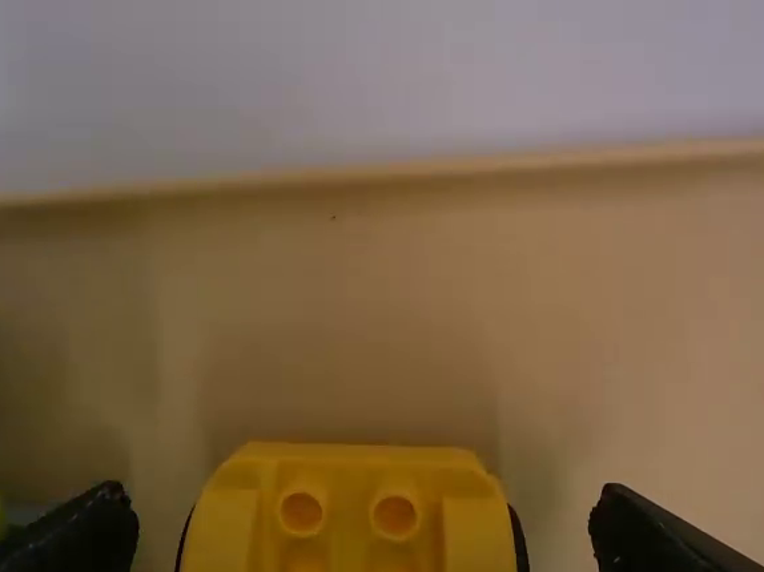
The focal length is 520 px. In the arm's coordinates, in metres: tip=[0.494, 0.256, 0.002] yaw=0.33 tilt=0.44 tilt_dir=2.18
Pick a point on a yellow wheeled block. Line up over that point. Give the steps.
Yellow wheeled block: pixel (349, 551)
Going straight down, the gripper lands at: (360, 512)
Error right in the image: about -0.002 m
Error up in the image: about -0.005 m
Image right, in the arm's axes = (cos(yaw), sin(yaw)) = (cos(0.33), sin(0.33)) = (0.946, 0.324)
Image up, in the arm's axes = (-sin(yaw), cos(yaw)) = (-0.324, 0.946)
Move = error right * image right + error up * image up = -0.002 * (0.946, 0.324) + (-0.005) * (-0.324, 0.946) = (0.000, -0.005) m
New position = tip + move = (0.494, 0.256) + (0.000, -0.005) = (0.494, 0.251) m
Length of the move = sqrt(0.000^2 + (-0.005)^2) = 0.005 m
Lined up already (within 0.02 m)? 0.005 < 0.02, so yes
